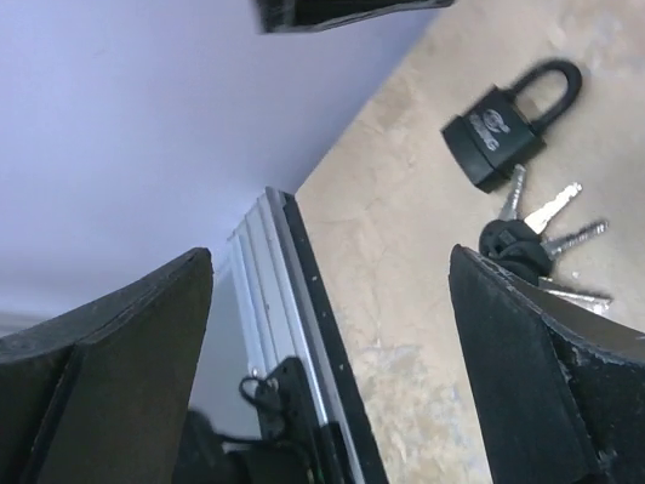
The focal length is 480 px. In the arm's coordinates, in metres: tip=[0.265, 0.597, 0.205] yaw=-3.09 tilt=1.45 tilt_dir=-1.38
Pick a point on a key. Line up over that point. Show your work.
Key: at (540, 217)
Where the gripper would land: (582, 342)
Gap right in the picture ~ -0.004 m
Gap up in the picture ~ 0.072 m
Picture right, in the arm's axes = (cos(yaw), sin(yaw)) = (cos(-3.09), sin(-3.09)) = (-0.999, -0.052)
Picture up, in the arm's axes = (-sin(yaw), cos(yaw)) = (0.052, -0.999)
Move = gap right * picture right + gap up * picture up = -0.004 * (-0.999, -0.052) + 0.072 * (0.052, -0.999) = (0.008, -0.072) m
New position = tip + move = (0.265, 0.597) + (0.008, -0.072) = (0.273, 0.525) m
Length of the move = sqrt(0.008**2 + (-0.072)**2) = 0.072 m
Lined up already (within 0.02 m)? 0.072 >= 0.02, so no
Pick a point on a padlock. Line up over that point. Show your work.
Padlock: at (491, 138)
Where the gripper would land: (582, 342)
Gap right in the picture ~ -0.011 m
Gap up in the picture ~ 0.121 m
Picture right, in the arm's axes = (cos(yaw), sin(yaw)) = (cos(-3.09), sin(-3.09)) = (-0.999, -0.052)
Picture up, in the arm's axes = (-sin(yaw), cos(yaw)) = (0.052, -0.999)
Move = gap right * picture right + gap up * picture up = -0.011 * (-0.999, -0.052) + 0.121 * (0.052, -0.999) = (0.017, -0.120) m
New position = tip + move = (0.265, 0.597) + (0.017, -0.120) = (0.282, 0.477) m
Length of the move = sqrt(0.017**2 + (-0.120)**2) = 0.121 m
Lined up already (within 0.02 m)? 0.121 >= 0.02, so no
